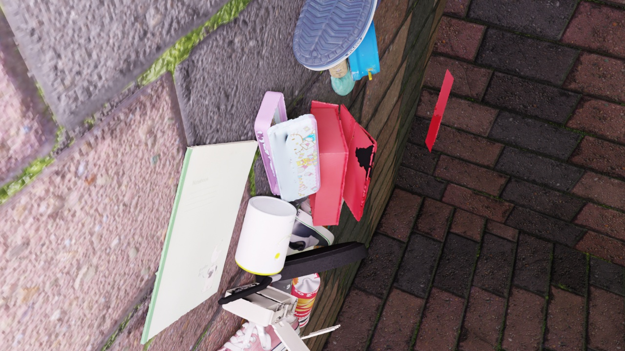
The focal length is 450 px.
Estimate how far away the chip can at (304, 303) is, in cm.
114.7
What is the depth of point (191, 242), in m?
0.592
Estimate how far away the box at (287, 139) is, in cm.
70.2
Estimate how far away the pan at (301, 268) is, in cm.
82.7
